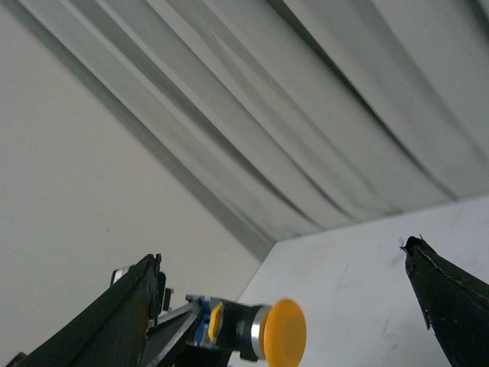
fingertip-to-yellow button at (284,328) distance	3.3 inches
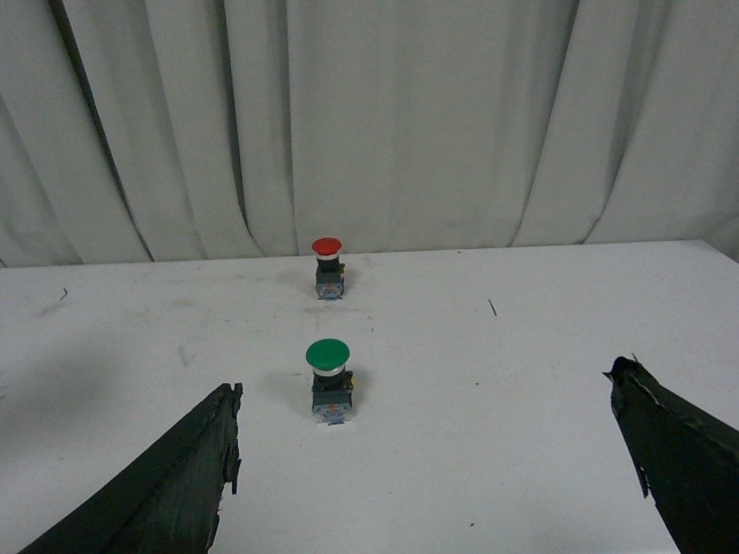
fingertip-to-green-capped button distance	12.3 inches
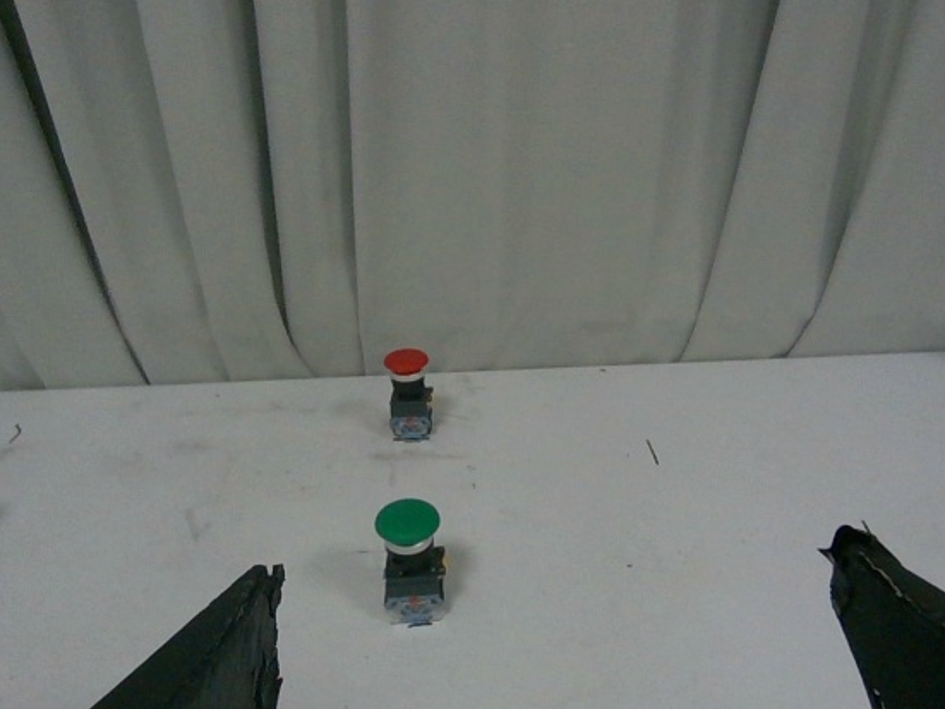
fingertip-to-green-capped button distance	12.3 inches
